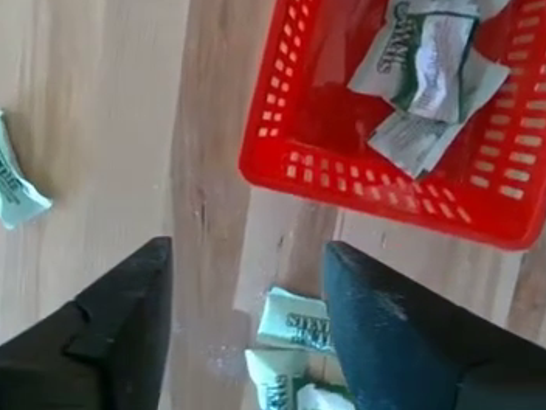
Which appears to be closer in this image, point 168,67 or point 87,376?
point 87,376

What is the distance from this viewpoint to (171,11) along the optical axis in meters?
0.244

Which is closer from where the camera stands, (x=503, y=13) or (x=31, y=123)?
(x=503, y=13)

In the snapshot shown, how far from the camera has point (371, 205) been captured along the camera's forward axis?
0.656 ft

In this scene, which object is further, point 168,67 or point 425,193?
point 168,67

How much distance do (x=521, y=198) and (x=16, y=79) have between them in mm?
245

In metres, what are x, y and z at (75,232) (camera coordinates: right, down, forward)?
(-0.109, 0.015, 0.265)

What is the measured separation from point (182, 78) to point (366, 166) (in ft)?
0.330

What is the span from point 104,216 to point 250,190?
80 mm

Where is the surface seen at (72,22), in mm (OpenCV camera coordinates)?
(-105, -95, 247)

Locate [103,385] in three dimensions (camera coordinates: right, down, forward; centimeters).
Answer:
(-2.1, 2.2, 6.0)

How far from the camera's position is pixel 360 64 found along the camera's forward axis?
0.783 ft

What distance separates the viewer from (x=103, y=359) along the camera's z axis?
59mm

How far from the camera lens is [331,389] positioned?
0.268m

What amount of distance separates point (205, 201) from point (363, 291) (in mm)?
179

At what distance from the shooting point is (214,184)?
0.257m

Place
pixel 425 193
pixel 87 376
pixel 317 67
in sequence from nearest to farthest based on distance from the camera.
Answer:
pixel 87 376
pixel 425 193
pixel 317 67

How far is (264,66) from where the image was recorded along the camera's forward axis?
0.613ft

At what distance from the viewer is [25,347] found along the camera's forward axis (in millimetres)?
60

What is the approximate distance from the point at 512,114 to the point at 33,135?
0.760 feet

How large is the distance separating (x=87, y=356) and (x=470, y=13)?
0.723ft

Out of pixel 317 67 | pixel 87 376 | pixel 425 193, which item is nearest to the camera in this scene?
pixel 87 376

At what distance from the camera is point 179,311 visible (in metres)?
0.269
